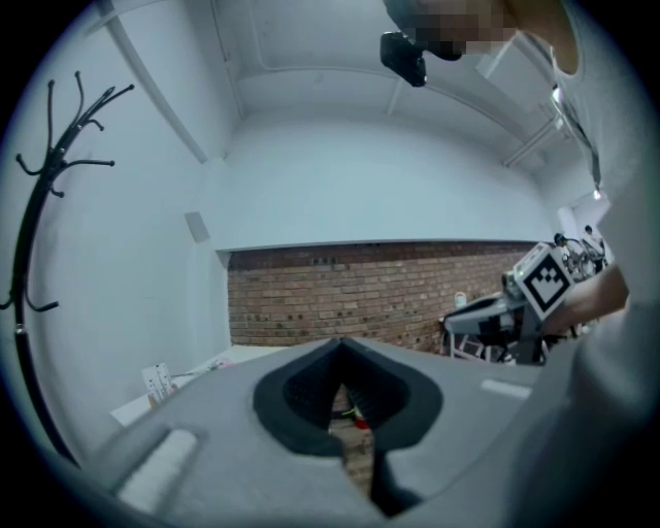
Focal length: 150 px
> Depth reading at the spot at pixel (x=351, y=322)? Tell me briefly.
Looks like 1047 mm.
> What is the distance between the spot at pixel (x=298, y=296) and the spot at pixel (x=268, y=194), measured point to point? Tell me briefly.
Best guess: 770 mm.
> Camera distance of the spot at pixel (x=377, y=137)? Tell me briefly.
Somewhere near 1229 mm.
> Which is more close to camera, the spot at pixel (x=268, y=194) or the spot at pixel (x=446, y=263)? Tell me briefly.
I'd say the spot at pixel (x=268, y=194).
> Please report the distance between the lens and the spot at pixel (x=388, y=276). Tell me briefly.
1127 mm or so.
> Compute the norm of the vector from the spot at pixel (x=351, y=322) to the spot at pixel (x=377, y=137). Tell me briefly.
Roughly 1665 mm.
